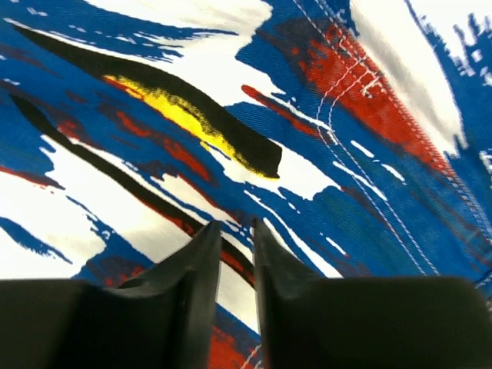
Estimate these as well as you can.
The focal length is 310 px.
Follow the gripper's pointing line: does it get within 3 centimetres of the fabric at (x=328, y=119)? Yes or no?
No.
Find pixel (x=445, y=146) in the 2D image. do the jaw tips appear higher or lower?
Lower.
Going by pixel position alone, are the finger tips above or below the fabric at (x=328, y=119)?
Below.
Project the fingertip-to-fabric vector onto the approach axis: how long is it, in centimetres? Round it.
3
